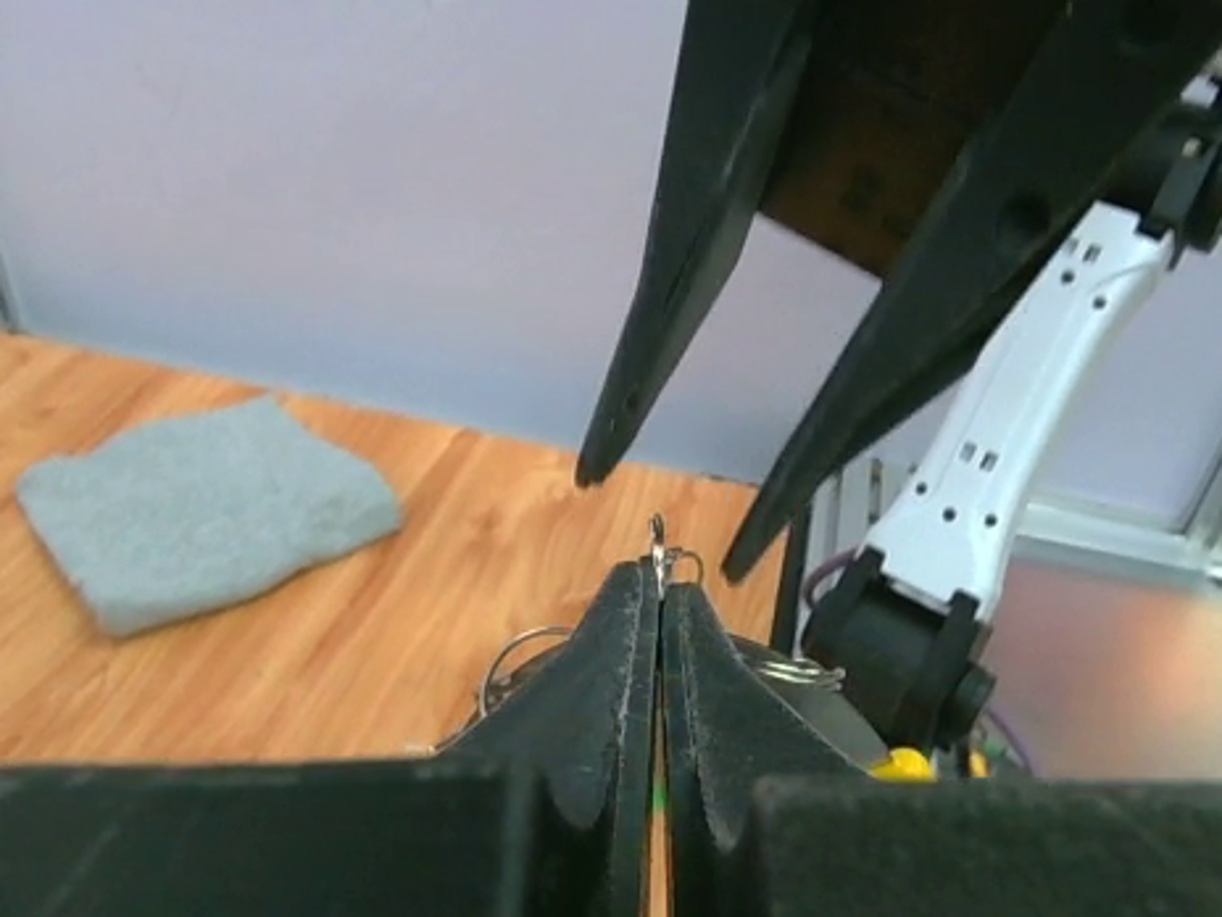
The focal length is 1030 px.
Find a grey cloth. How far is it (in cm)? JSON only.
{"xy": [188, 515], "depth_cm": 65.3}
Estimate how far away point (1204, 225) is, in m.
0.447
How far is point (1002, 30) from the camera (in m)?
0.162
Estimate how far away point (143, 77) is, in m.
0.748
